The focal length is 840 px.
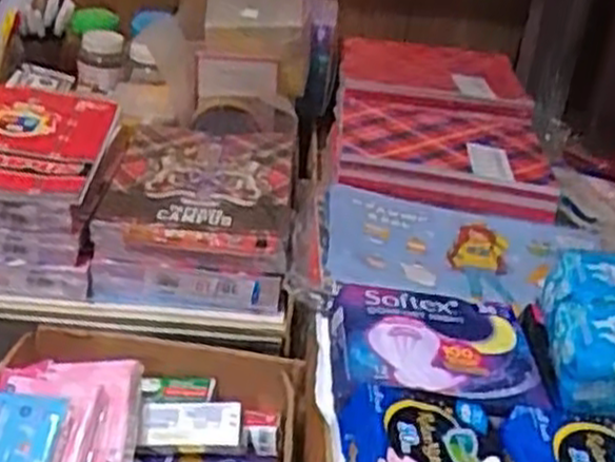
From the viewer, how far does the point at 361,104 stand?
1.105 metres

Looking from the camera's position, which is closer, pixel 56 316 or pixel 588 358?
pixel 588 358

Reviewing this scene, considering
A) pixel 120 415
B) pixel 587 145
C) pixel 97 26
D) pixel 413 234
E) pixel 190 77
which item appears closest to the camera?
pixel 120 415

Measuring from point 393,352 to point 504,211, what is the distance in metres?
0.368

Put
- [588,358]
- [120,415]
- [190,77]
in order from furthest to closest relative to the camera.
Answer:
[190,77]
[120,415]
[588,358]

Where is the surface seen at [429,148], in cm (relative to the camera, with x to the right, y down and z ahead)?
(14.6, -10.0, 100.8)

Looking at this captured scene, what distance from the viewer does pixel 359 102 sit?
111.1cm

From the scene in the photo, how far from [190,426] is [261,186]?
0.277 m

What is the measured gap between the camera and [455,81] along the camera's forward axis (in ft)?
4.141

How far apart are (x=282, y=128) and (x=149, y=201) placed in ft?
0.849

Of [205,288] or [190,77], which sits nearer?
[205,288]

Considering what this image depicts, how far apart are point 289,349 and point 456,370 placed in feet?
0.624

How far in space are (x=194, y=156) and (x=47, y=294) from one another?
236 mm

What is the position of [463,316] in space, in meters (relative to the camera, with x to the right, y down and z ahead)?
(0.131, 0.072, 0.700)

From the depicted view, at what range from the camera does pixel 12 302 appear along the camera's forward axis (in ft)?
2.505

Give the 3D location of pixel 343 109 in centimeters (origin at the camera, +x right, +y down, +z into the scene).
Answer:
(4.9, -16.3, 112.1)

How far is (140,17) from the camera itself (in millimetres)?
1251

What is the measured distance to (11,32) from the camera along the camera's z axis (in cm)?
111.9

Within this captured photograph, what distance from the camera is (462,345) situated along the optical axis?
2.157 ft

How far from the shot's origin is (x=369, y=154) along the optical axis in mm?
968

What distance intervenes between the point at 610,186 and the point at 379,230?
458mm

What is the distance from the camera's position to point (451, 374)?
2.065 feet

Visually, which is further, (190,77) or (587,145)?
(587,145)
